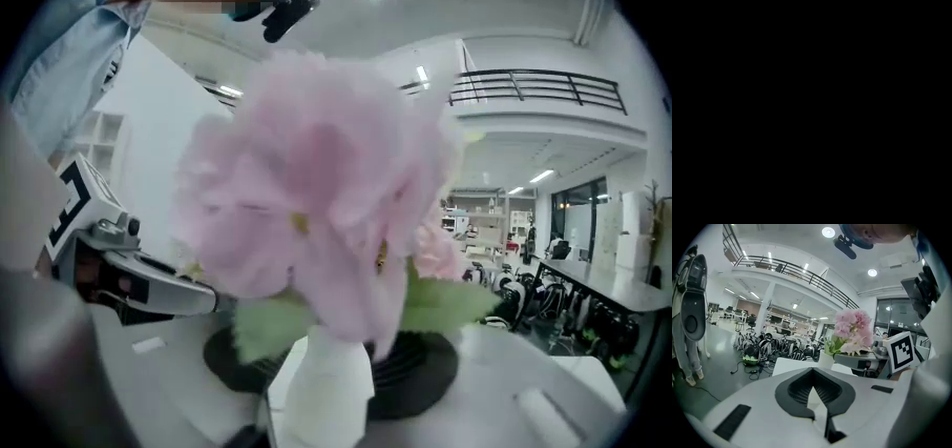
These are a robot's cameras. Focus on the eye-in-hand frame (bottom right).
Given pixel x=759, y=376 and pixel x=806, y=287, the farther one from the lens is pixel x=806, y=287.
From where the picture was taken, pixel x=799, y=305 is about 436 cm away.
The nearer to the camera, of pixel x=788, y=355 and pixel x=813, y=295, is pixel x=788, y=355.
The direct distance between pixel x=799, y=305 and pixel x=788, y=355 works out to 372 cm.
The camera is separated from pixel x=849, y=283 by 336 cm.
